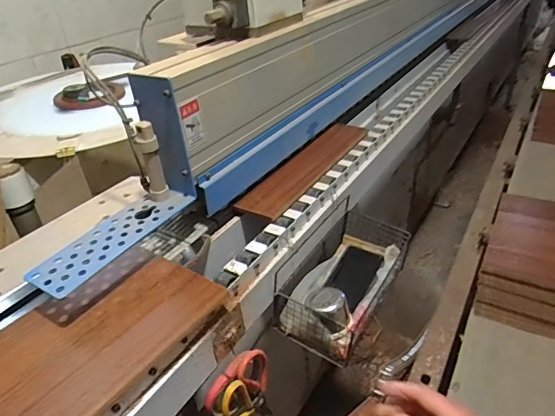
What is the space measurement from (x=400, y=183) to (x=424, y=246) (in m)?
0.546

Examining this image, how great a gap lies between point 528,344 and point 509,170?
0.780 m

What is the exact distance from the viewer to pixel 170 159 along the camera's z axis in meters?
0.595

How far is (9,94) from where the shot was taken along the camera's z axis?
1373mm

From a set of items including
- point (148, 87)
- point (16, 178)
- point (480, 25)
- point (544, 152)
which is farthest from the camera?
point (480, 25)

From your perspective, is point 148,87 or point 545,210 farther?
point 545,210

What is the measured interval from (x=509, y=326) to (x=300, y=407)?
74.9 centimetres

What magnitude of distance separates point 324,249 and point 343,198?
27.4 cm

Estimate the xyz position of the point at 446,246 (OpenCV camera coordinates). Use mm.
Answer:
(859, 194, 2135)

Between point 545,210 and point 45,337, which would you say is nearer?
point 45,337

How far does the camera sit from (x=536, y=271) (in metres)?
0.717

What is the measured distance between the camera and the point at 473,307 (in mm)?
783

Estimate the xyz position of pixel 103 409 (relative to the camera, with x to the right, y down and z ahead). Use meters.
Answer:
(-0.173, 0.200, 0.419)

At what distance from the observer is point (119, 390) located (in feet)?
1.420

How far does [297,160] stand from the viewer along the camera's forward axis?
0.844 meters

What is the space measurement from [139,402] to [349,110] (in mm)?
792

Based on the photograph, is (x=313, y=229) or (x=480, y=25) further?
(x=480, y=25)

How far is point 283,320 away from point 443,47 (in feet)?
4.845

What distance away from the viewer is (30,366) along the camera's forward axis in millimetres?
456

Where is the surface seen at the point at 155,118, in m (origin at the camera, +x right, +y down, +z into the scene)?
(-0.167, -0.122, 0.574)

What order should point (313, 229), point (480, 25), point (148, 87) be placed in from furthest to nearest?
1. point (480, 25)
2. point (313, 229)
3. point (148, 87)

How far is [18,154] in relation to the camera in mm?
989

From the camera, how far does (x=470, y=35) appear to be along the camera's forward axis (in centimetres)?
164.3
